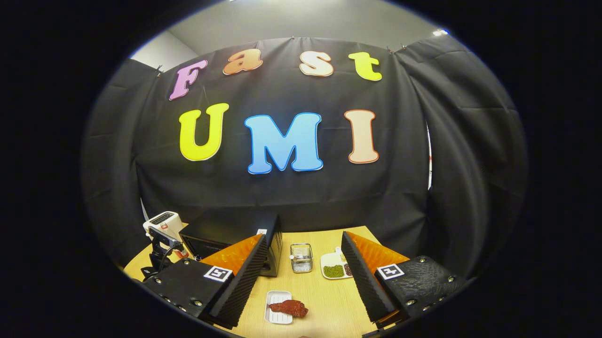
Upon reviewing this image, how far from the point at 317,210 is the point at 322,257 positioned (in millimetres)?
263

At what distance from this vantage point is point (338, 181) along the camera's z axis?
2.192ft

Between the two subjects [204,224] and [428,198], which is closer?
[204,224]

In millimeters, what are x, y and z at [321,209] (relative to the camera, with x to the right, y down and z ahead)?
(94, 198, 678)

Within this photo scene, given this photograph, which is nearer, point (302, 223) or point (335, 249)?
point (335, 249)

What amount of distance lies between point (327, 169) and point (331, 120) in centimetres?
25.1

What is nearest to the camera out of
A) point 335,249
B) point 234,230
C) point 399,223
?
point 234,230

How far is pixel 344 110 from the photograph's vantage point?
634mm

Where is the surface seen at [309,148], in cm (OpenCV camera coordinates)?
(3.4, -11.7, 64.5)

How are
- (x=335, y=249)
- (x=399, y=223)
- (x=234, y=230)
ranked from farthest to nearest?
(x=399, y=223)
(x=335, y=249)
(x=234, y=230)

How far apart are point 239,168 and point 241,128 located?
0.664 feet

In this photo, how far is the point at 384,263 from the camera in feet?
0.24

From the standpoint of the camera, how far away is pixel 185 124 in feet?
1.84

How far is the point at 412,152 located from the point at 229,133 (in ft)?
2.98

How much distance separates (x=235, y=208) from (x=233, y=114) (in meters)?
0.50

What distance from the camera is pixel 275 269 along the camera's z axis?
38.1 cm

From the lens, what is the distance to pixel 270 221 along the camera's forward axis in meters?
0.50

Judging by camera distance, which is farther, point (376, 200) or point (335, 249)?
point (376, 200)

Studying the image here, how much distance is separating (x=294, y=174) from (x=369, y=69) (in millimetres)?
816

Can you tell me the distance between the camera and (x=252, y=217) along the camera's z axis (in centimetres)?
52.4

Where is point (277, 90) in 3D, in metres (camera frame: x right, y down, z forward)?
(-0.113, -0.433, 0.602)

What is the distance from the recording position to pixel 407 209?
2.096 feet

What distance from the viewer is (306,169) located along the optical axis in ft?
2.15
